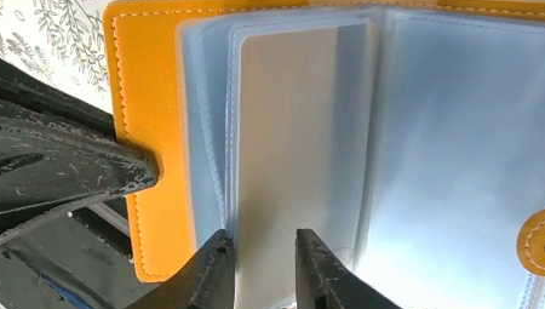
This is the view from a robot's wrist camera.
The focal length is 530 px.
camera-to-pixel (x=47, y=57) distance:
26.1 centimetres.
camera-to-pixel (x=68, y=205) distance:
16.3 centimetres.
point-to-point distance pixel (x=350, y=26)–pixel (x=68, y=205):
10.1 centimetres.
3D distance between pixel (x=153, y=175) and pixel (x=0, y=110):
4.6 centimetres.
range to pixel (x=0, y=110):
13.6 centimetres.
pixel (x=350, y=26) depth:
15.1 centimetres.
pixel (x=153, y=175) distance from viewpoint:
16.0 centimetres.
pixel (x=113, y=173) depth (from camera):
15.7 centimetres.
